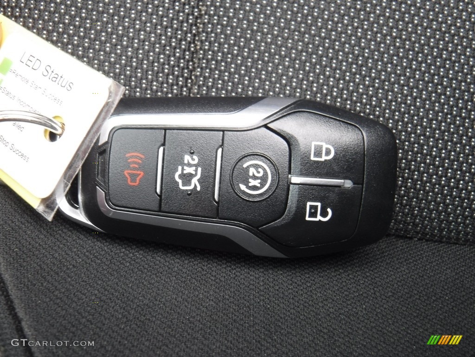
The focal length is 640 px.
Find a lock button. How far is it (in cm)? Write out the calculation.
Location: (323, 146)
Endpoints: (275, 121), (363, 167)
Size in the image = √((363 − 275)² + (167 − 121)²) = 99 px
Real size ≈ 2.4 cm
Distance from the camera = focal length × real size ÷ size in the image = 640 × 2.4 ÷ 99 = 15.5 cm
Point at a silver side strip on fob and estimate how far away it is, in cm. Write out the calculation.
Location: (319, 181)
Endpoints: (289, 179), (352, 183)
Size in the image = √((352 − 289)² + (183 − 179)²) = 63 px
Real size ≈ 1.6 cm
Distance from the camera = focal length × real size ÷ size in the image = 640 × 1.6 ÷ 63 = 16.3 cm
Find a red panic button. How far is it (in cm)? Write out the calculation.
Location: (135, 168)
Endpoints: (133, 208), (136, 129)
Size in the image = √((136 − 133)² + (208 − 129)²) = 79 px
Real size ≈ 2.0 cm
Distance from the camera = focal length × real size ÷ size in the image = 640 × 2.0 ÷ 79 = 16.2 cm
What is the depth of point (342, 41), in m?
0.18
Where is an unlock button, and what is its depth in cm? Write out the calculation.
Location: (317, 216)
Endpoints: (266, 233), (360, 201)
Size in the image = √((360 − 266)² + (233 − 201)²) = 99 px
Real size ≈ 2.5 cm
Distance from the camera = focal length × real size ÷ size in the image = 640 × 2.5 ÷ 99 = 16.2 cm
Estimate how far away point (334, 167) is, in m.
0.16
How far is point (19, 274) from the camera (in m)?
0.15
